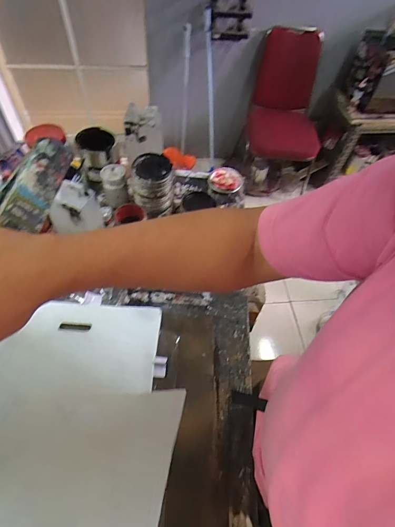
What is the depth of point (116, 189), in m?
0.815
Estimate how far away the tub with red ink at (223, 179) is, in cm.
97.8
